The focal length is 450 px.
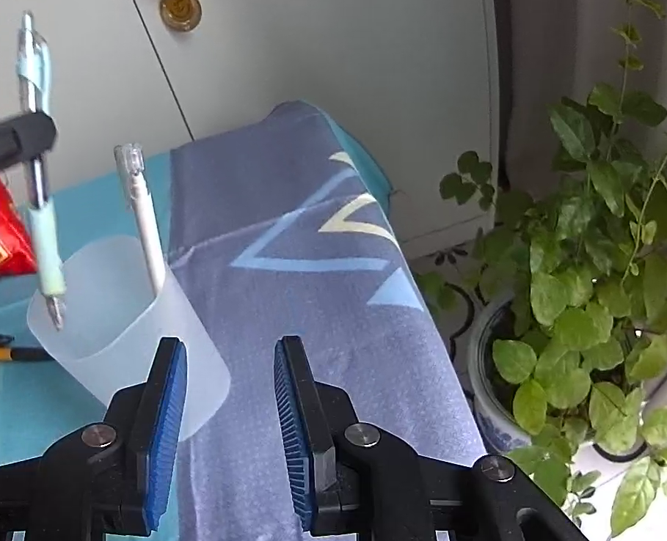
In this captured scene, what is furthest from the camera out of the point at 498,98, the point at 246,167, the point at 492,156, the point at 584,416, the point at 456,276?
the point at 456,276

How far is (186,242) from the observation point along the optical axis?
1.112 feet

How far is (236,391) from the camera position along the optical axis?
0.809 feet

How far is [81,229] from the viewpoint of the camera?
15.05 inches

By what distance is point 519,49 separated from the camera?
0.702 meters

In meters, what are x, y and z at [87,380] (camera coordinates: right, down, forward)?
(-0.104, 0.050, 0.172)

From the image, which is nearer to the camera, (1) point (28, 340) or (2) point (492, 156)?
(1) point (28, 340)

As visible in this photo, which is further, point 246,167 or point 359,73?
point 359,73

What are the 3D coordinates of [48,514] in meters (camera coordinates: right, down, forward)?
(-0.040, 0.039, 0.052)

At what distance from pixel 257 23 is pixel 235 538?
23.89 inches

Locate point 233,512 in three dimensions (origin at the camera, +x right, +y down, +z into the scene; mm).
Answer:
(-43, 121, 197)

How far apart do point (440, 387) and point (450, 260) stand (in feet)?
2.519

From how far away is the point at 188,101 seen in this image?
0.613 metres

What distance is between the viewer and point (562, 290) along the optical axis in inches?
14.35

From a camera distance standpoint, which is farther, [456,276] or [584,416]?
[456,276]

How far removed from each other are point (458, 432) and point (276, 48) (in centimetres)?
57.0

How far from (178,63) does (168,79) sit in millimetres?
30

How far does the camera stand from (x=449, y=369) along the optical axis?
24.0cm

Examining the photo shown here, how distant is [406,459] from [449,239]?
92.6cm

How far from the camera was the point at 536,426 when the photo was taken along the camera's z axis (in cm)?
40.8

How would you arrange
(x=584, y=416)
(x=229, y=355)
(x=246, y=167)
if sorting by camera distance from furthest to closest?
(x=584, y=416), (x=246, y=167), (x=229, y=355)

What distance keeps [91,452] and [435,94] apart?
29.99 inches

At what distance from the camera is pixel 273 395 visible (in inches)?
9.57
